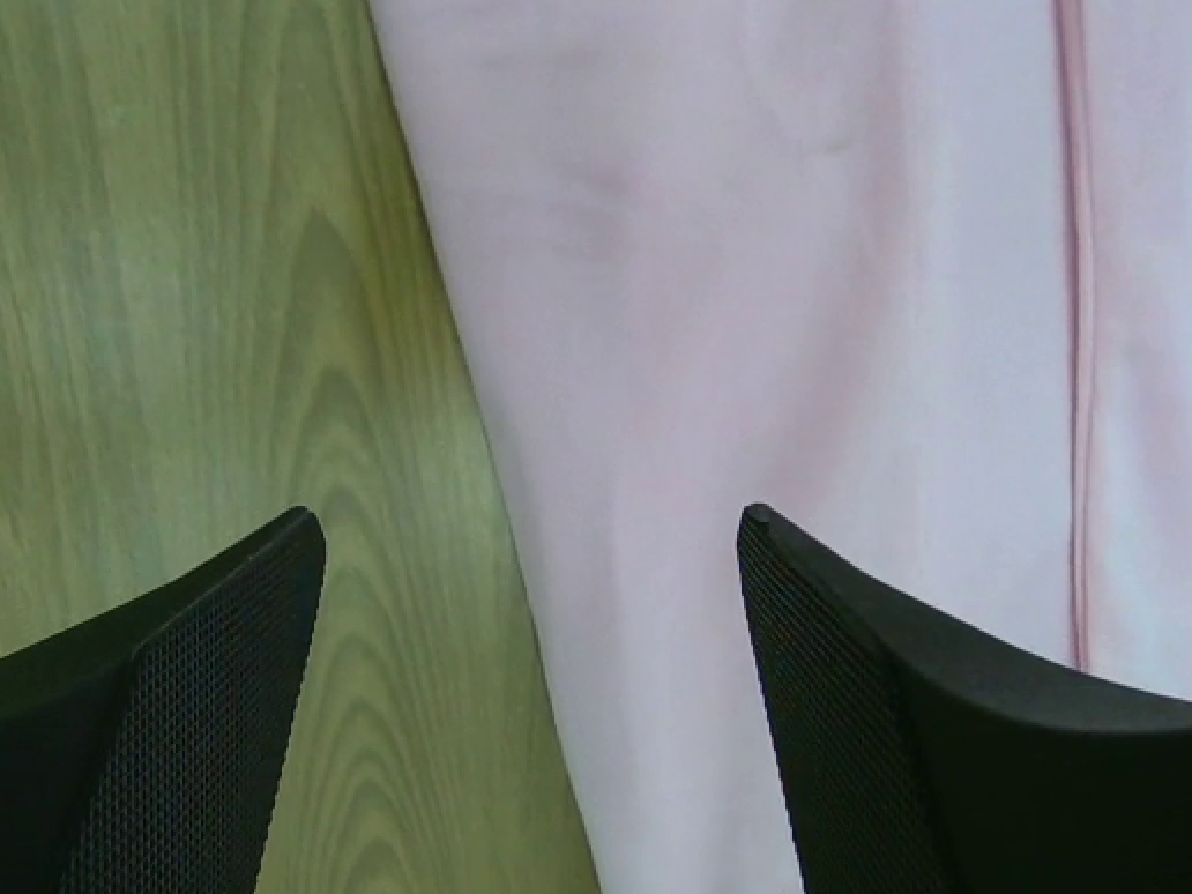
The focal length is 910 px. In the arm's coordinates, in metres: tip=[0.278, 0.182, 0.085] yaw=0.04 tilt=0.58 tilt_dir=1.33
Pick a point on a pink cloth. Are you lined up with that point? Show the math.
Pink cloth: pixel (855, 172)
Where the gripper would land: (480, 402)
Offset right in the picture: about 0.088 m
Offset up in the picture: about 0.052 m
Picture right, in the arm's axes = (cos(yaw), sin(yaw)) = (cos(0.04), sin(0.04)) = (0.999, 0.040)
Picture up, in the arm's axes = (-sin(yaw), cos(yaw)) = (-0.040, 0.999)
Move = offset right * picture right + offset up * picture up = 0.088 * (0.999, 0.040) + 0.052 * (-0.040, 0.999) = (0.086, 0.055) m
Target = tip + move = (0.278, 0.182) + (0.086, 0.055) = (0.364, 0.237) m
Distance to move = sqrt(0.086^2 + 0.055^2) = 0.102 m
Lined up (within 0.02 m)? 0.102 >= 0.02, so no
